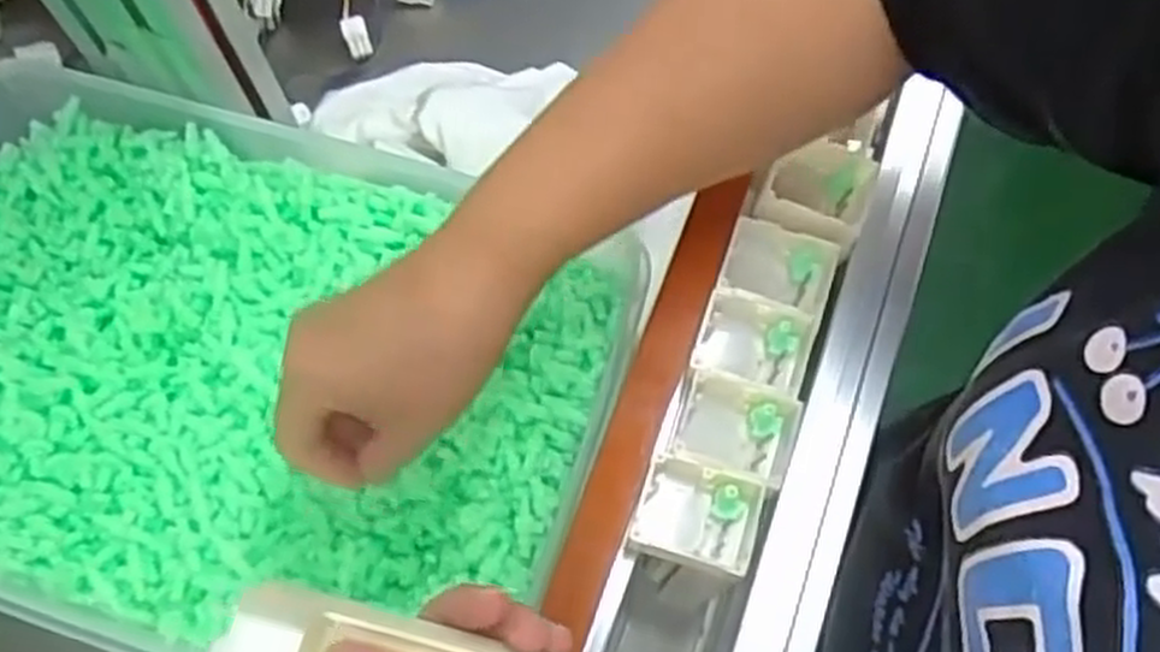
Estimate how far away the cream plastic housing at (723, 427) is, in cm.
37.4
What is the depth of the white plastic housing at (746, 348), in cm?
38.7
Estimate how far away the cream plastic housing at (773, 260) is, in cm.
39.9
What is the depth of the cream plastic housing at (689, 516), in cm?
36.8
